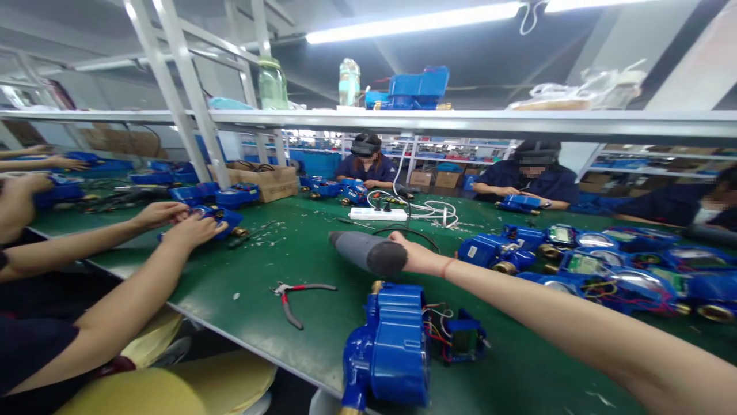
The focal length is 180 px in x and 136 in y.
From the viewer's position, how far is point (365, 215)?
0.74 meters

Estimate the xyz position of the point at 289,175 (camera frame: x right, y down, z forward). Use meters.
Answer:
(-0.433, -0.236, 0.962)

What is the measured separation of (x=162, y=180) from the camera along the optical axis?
99.1cm

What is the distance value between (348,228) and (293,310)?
1.273 feet

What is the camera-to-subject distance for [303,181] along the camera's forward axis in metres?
1.08

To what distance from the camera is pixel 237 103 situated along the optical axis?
0.62 m

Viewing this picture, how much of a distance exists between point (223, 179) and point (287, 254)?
58.9cm

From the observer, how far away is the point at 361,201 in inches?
36.15

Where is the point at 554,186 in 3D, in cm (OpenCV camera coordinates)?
(102.4, -17.5, 103.2)

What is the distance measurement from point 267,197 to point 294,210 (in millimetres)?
181

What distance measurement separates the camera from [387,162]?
137.7cm

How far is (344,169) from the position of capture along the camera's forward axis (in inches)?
56.34

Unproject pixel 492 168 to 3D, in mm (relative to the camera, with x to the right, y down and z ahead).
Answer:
(890, -410, 1363)

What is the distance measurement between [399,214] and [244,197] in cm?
66.0

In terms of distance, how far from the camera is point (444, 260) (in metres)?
0.29

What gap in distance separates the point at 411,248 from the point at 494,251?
0.25 meters

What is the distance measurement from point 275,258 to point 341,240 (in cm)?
22.4

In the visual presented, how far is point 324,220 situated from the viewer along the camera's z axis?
28.33 inches
